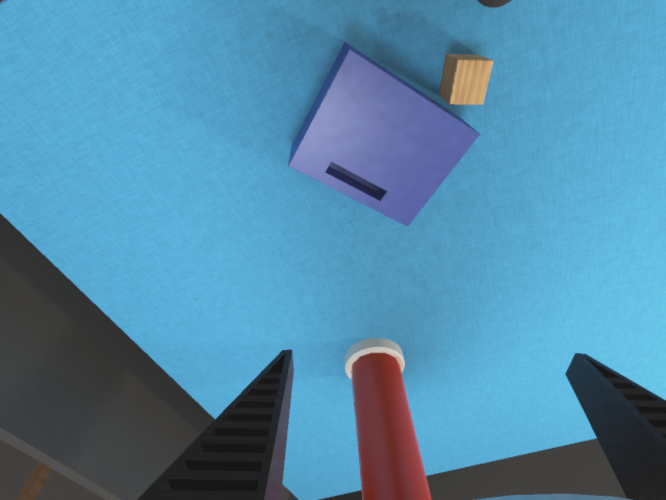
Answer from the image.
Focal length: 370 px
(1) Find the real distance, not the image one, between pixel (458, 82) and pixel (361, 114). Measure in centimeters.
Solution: 8.9
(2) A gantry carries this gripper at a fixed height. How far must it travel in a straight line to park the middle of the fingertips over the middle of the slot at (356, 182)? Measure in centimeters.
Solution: 4.7
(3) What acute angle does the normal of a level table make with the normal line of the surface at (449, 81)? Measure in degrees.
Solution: 89
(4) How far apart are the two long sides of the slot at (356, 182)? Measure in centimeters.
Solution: 1.2
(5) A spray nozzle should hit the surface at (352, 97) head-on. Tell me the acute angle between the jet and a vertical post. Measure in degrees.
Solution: 0
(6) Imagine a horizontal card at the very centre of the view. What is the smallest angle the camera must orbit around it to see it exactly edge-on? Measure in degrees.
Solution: 55
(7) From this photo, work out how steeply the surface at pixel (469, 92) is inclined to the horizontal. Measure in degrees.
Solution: 0
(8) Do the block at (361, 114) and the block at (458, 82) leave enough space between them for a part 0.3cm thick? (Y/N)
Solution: Y
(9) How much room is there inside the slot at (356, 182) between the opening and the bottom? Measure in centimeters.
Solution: 2.1
